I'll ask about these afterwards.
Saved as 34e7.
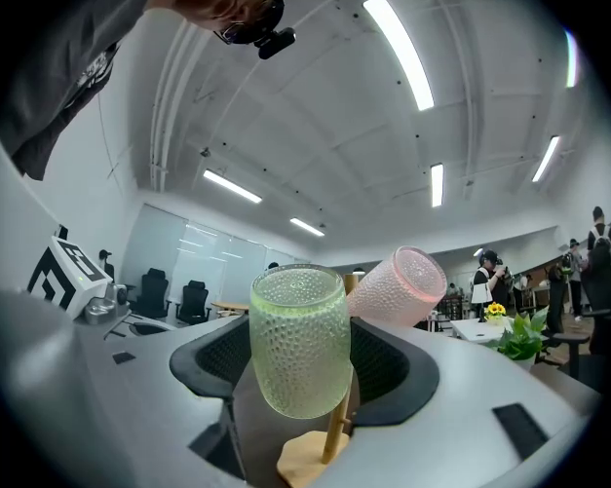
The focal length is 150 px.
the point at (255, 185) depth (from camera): 3.45 meters
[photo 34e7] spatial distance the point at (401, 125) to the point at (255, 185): 3.32 meters
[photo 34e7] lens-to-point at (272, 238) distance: 4.42 meters
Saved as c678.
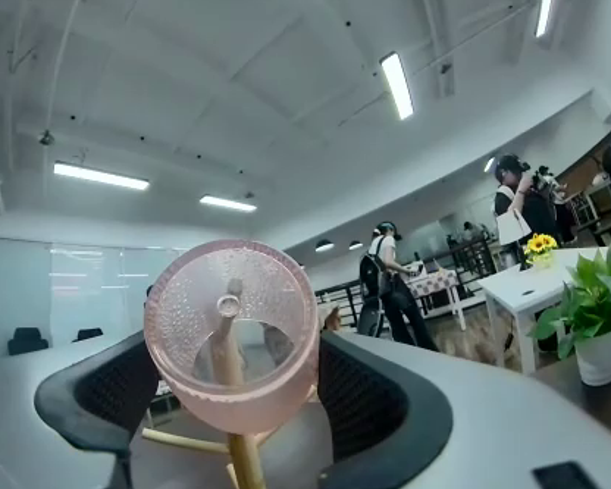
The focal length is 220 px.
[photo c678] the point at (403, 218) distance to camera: 5.51 meters
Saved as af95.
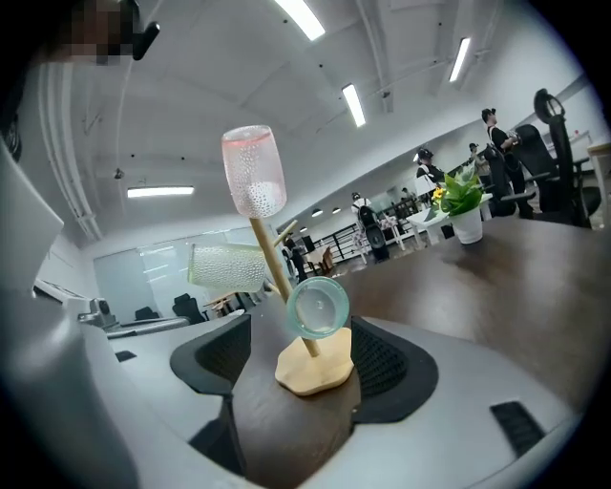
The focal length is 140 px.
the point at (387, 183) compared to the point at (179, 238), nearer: The point at (179, 238)
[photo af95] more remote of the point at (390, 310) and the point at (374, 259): The point at (374, 259)
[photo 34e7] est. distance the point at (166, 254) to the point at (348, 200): 4.56 meters
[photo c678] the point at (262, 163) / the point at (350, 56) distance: 2.45 meters
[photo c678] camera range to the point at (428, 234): 5.27 meters
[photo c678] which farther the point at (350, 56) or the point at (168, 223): The point at (168, 223)
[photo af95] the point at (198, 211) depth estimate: 3.36 meters
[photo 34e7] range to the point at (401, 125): 1.82 meters
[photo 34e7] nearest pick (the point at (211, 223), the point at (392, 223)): The point at (211, 223)
